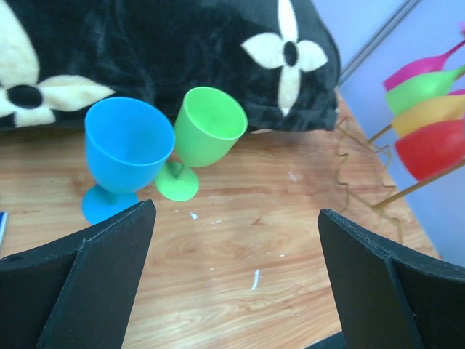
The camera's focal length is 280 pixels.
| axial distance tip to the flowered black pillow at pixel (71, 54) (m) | 0.210 |
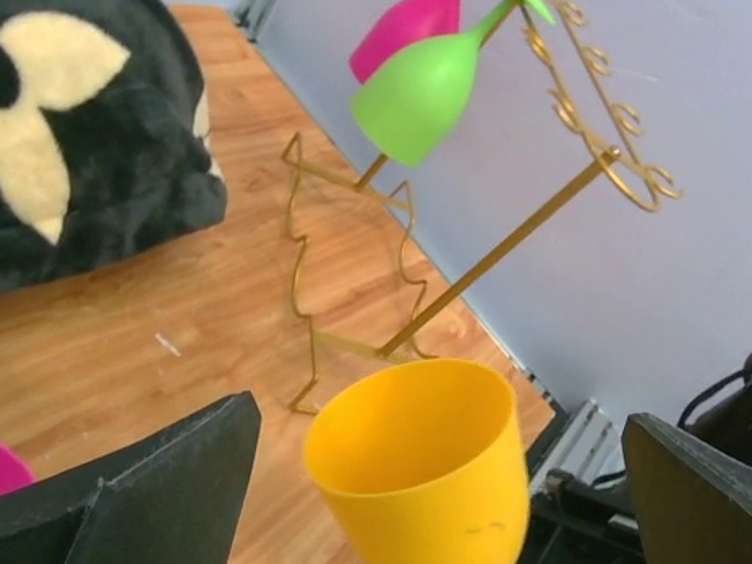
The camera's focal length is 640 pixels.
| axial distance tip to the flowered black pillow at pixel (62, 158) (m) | 0.218 |
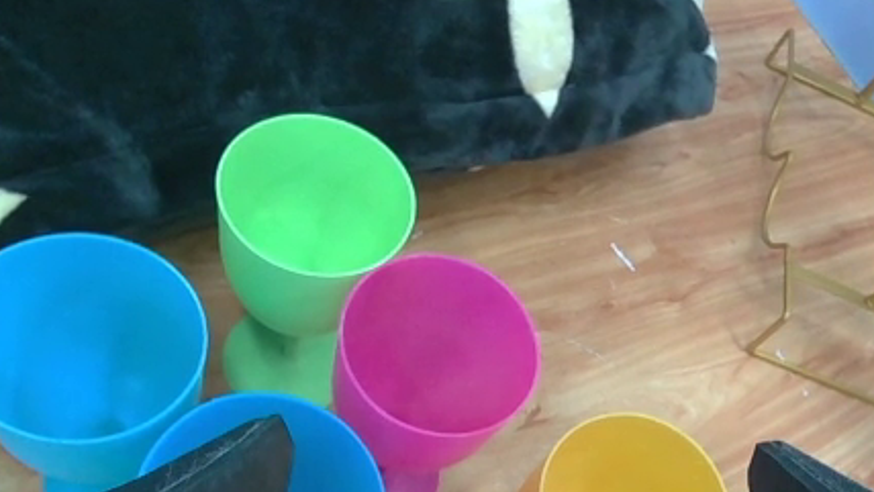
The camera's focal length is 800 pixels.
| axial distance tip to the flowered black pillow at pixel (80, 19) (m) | 0.221 |
